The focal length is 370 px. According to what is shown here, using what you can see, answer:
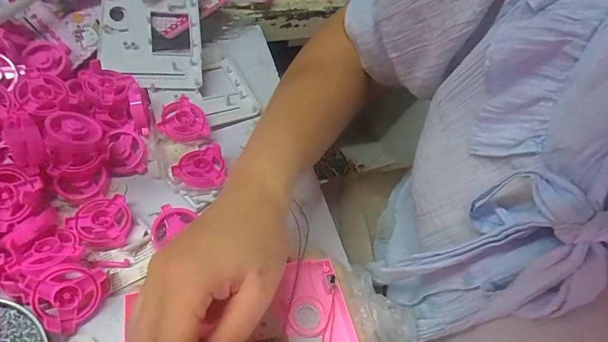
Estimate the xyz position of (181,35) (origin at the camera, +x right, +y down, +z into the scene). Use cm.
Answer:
(-15.9, -17.4, 47.9)

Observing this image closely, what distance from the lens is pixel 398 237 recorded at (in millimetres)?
360

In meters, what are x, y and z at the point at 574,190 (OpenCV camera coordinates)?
(0.132, 0.010, 0.191)

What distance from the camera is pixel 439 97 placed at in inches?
11.24

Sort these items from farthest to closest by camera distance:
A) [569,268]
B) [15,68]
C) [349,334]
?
[15,68], [349,334], [569,268]

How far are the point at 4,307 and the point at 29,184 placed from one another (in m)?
0.10

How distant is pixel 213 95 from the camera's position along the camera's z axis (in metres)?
0.46

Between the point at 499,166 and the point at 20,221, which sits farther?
the point at 20,221

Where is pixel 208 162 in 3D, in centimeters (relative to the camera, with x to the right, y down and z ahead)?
(-10.2, -0.9, 38.9)

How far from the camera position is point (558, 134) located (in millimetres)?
206

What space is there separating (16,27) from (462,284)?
20.37 inches

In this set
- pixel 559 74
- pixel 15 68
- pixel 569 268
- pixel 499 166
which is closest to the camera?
pixel 569 268

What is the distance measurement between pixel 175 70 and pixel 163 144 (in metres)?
0.10

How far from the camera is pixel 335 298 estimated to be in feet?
0.97

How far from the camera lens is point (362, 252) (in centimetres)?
42.3

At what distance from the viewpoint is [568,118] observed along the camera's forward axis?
0.20m

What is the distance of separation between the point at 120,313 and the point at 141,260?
0.154ft

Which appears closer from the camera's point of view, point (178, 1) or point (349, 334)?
point (349, 334)

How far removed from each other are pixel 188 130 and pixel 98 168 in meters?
0.10

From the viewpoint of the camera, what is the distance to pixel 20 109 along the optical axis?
0.34m

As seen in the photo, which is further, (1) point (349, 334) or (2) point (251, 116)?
(2) point (251, 116)

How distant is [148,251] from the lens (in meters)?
0.33

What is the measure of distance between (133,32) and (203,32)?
9.9cm
